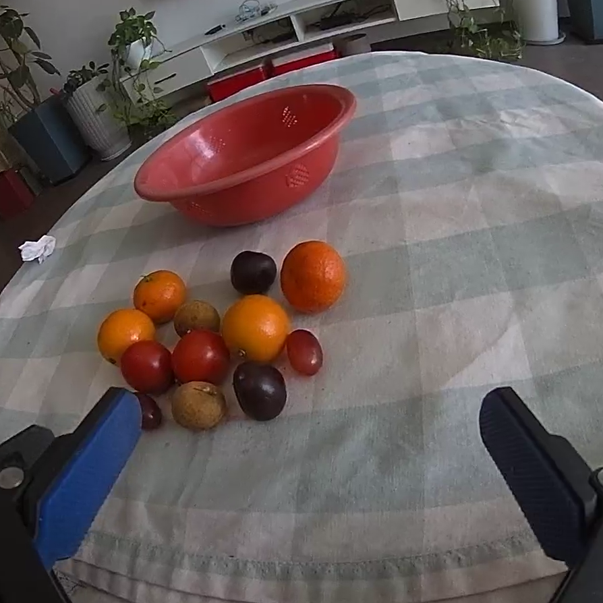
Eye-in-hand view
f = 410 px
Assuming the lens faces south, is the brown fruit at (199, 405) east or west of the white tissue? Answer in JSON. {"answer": "west"}
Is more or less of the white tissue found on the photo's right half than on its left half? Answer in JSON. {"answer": "less"}
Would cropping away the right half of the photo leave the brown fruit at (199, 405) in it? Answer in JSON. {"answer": "yes"}
